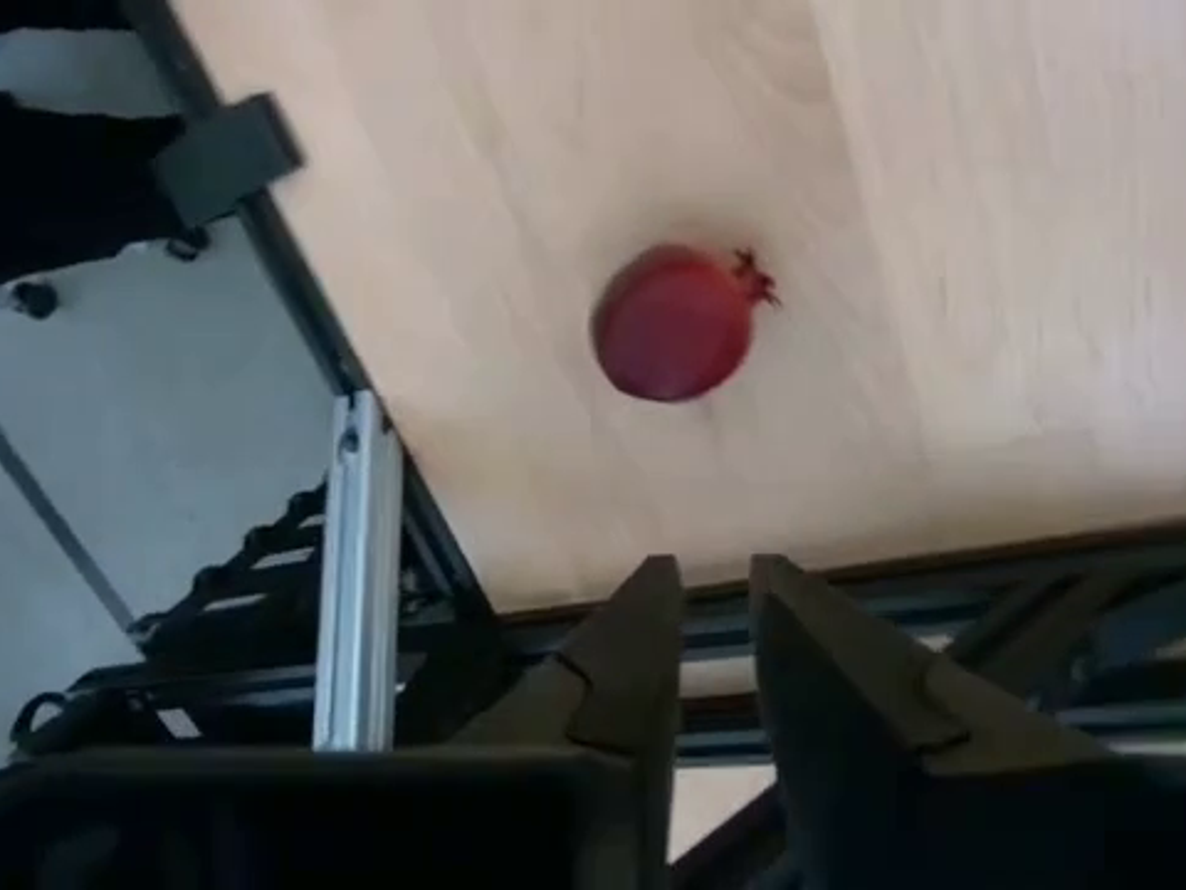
Does the dark-red pomegranate-shaped toy fruit have a width larger than 0.08 m?
No.
